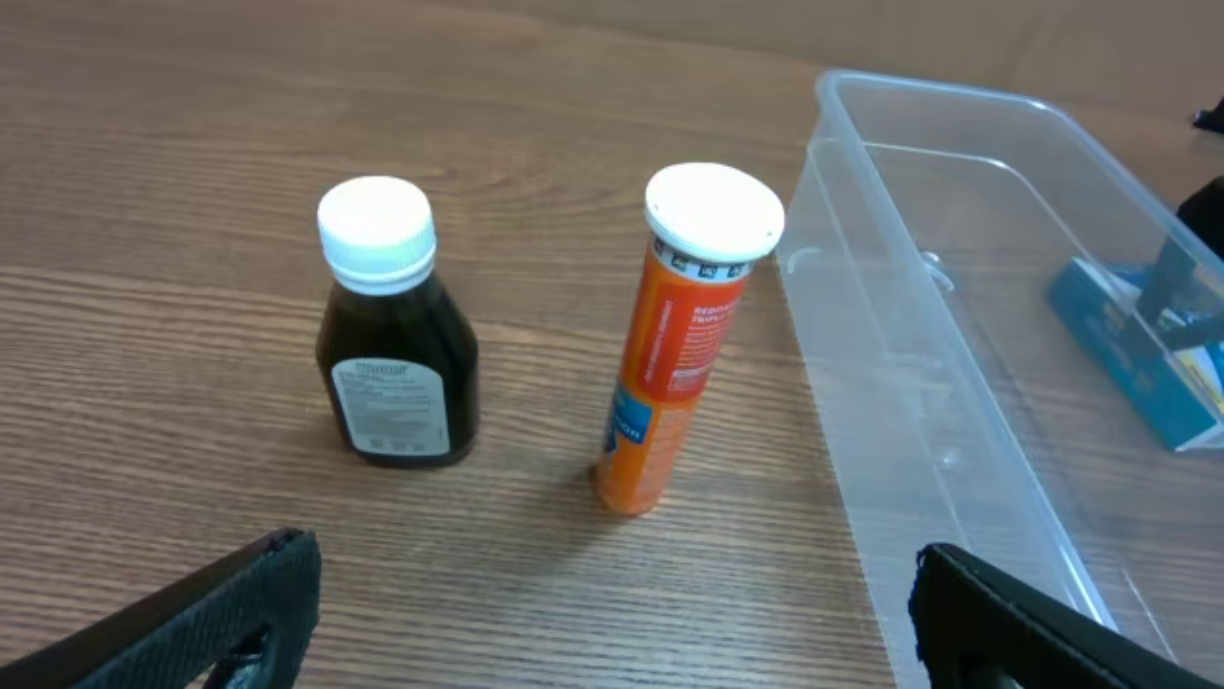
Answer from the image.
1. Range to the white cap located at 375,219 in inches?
6.5 inches
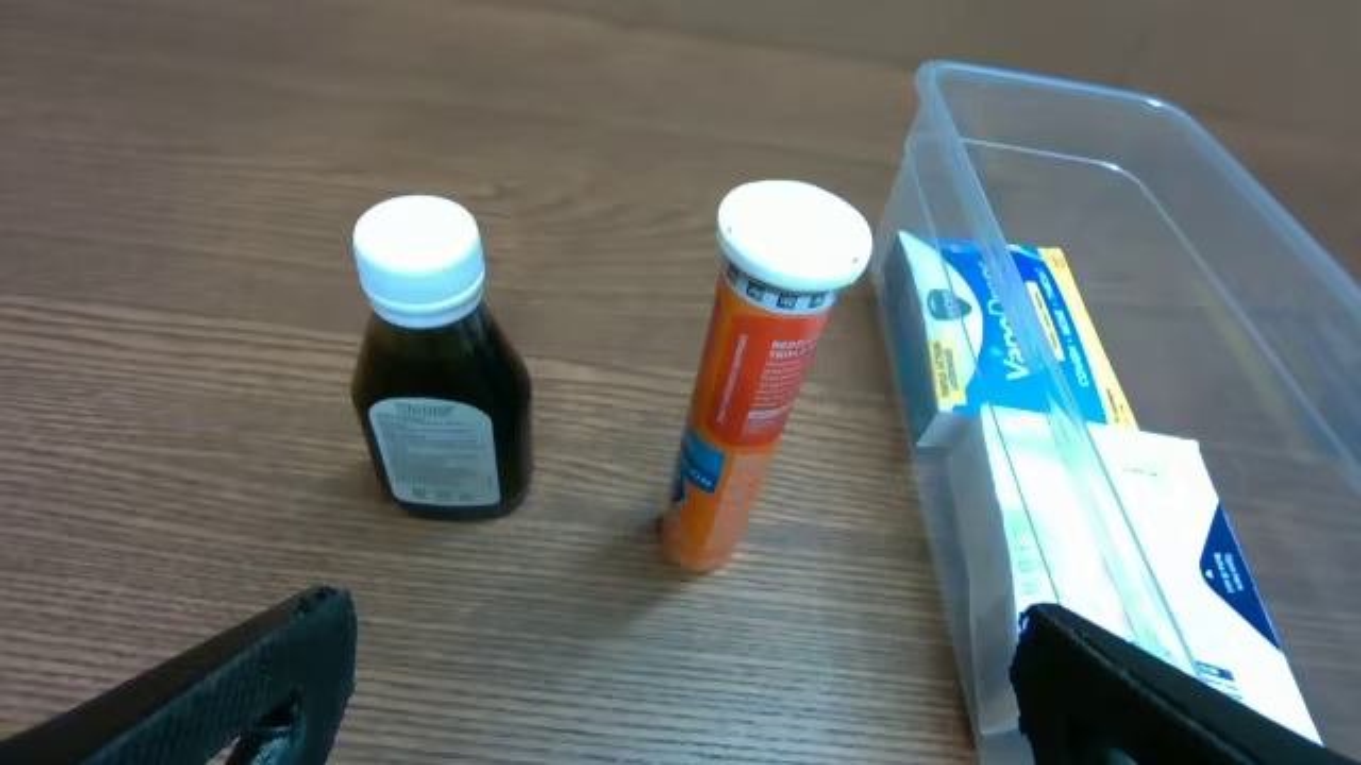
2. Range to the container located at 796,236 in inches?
5.7 inches
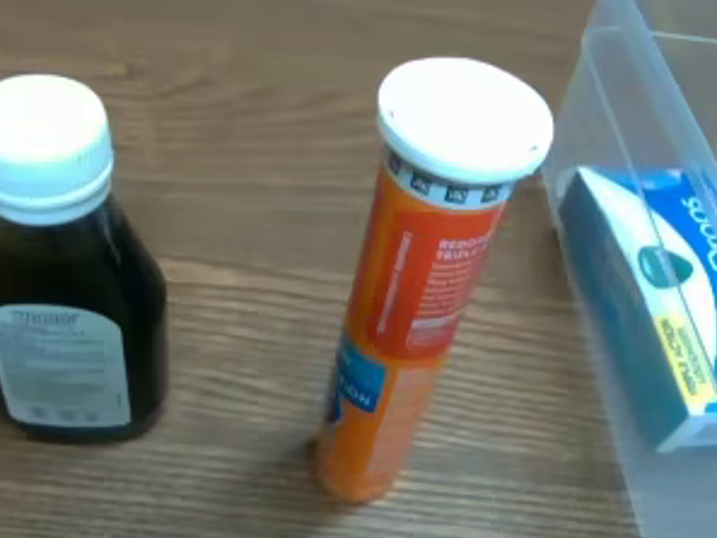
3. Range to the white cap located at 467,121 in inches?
5.7 inches
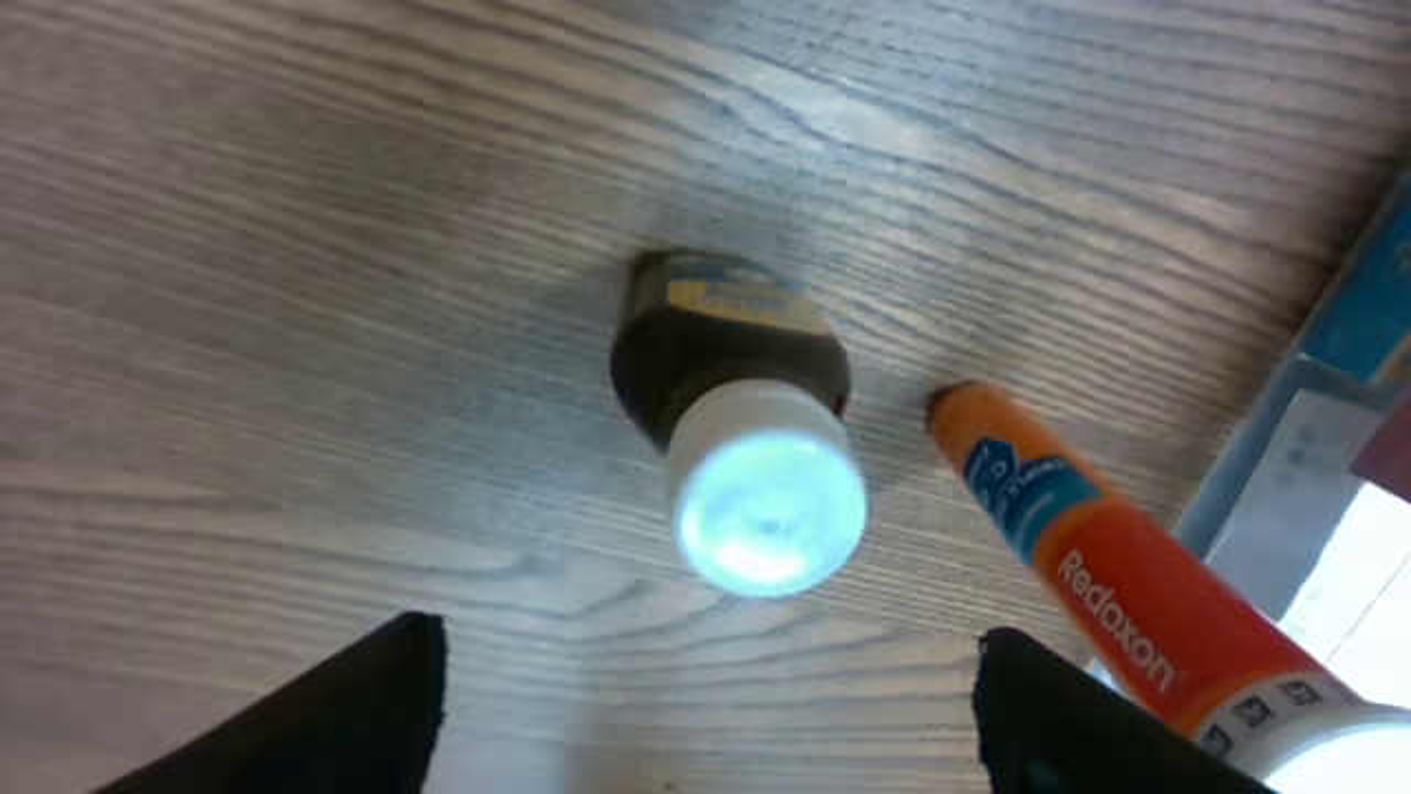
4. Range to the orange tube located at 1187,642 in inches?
4.8 inches
